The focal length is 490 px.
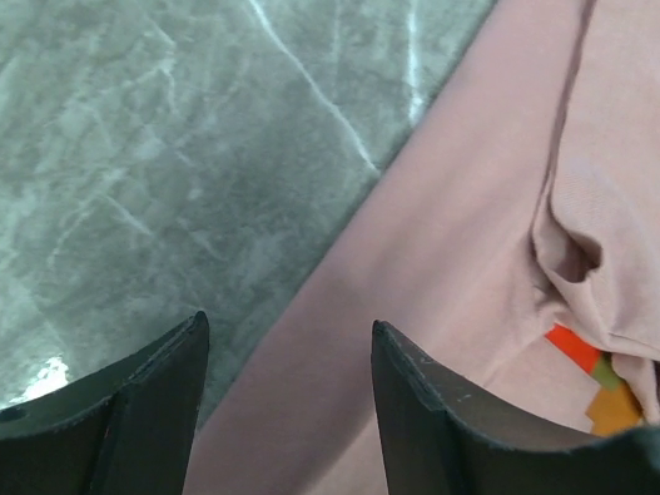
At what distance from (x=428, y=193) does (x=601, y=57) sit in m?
0.10

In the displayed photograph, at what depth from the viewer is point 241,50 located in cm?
16.0

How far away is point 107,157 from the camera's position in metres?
0.14

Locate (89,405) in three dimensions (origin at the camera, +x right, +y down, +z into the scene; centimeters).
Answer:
(-4.0, 2.6, 7.8)

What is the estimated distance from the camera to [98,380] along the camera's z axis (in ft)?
0.30

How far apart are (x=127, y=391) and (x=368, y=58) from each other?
138 mm

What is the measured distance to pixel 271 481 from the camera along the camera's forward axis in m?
0.15

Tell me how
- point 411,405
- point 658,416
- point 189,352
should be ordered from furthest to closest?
point 658,416 → point 189,352 → point 411,405

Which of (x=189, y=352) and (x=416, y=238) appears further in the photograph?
(x=416, y=238)

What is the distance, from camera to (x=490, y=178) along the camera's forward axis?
0.588 feet

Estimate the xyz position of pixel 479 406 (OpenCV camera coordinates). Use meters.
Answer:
(0.025, 0.027, 0.083)

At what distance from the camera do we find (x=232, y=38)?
15.9cm

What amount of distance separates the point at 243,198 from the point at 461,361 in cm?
9.7

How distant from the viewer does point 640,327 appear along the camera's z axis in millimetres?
174

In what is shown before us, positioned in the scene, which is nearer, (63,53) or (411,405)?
(411,405)

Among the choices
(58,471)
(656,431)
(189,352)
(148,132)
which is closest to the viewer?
(656,431)

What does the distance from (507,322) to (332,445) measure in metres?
0.08

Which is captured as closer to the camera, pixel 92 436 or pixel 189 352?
pixel 92 436

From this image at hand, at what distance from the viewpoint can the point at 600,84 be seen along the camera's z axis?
0.20 m

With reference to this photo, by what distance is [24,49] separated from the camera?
0.454 ft

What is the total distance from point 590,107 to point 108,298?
0.19m

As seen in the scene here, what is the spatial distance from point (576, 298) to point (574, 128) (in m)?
0.07

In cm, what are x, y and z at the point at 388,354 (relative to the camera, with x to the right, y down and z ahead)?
(1.4, 2.6, 12.0)
